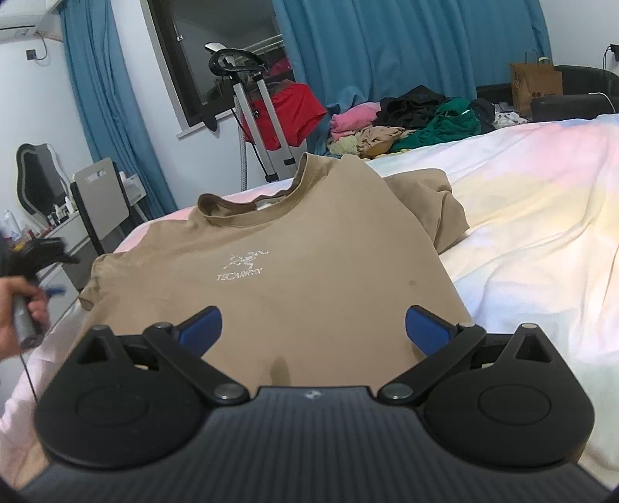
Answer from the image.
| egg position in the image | no egg in this image |
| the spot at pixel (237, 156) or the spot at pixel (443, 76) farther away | the spot at pixel (237, 156) |
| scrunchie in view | NO |
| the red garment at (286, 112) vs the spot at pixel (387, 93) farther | the spot at pixel (387, 93) |
